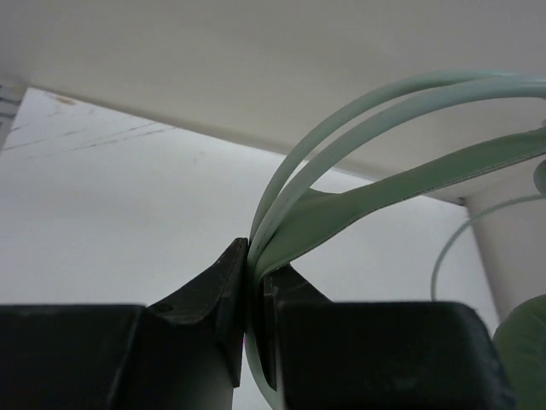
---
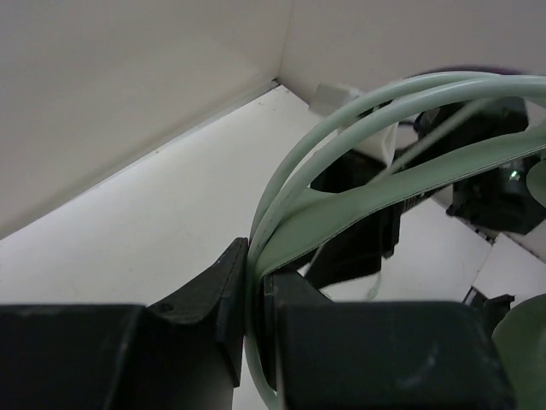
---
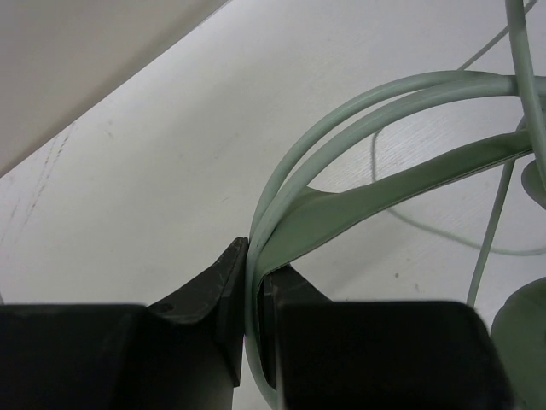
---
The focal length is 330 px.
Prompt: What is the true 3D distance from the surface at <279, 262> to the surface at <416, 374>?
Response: 77mm

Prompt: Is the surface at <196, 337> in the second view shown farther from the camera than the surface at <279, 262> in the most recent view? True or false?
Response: false

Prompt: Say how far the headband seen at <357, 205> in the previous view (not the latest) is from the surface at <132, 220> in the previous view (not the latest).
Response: 637mm

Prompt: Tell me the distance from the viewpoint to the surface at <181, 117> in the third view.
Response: 521mm

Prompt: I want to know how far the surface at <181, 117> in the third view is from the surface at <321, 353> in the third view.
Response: 536mm

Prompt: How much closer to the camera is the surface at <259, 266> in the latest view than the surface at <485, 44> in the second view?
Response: 519mm

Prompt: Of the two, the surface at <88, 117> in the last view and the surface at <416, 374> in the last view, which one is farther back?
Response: the surface at <88, 117> in the last view

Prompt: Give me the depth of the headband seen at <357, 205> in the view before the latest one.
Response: 108mm

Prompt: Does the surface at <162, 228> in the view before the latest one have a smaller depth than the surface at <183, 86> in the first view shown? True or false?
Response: false

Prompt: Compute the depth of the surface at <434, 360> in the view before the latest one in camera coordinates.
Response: 32mm

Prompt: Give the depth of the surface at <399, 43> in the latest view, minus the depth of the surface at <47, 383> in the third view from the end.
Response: 444mm

